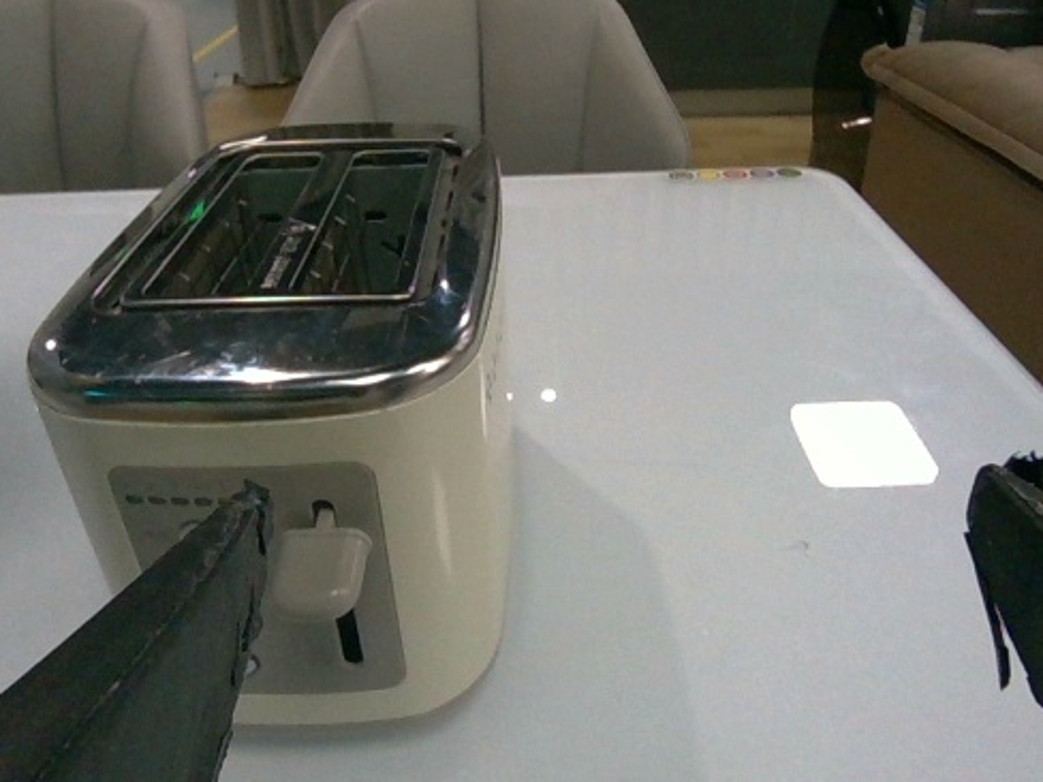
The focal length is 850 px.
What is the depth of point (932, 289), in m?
0.668
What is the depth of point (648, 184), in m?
0.852
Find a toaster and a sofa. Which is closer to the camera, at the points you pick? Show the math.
Toaster: at (287, 404), depth ≈ 24.5 cm
Sofa: at (1024, 189), depth ≈ 123.1 cm
Depths: 24.5 < 123.1
Answer: toaster
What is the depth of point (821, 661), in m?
0.381
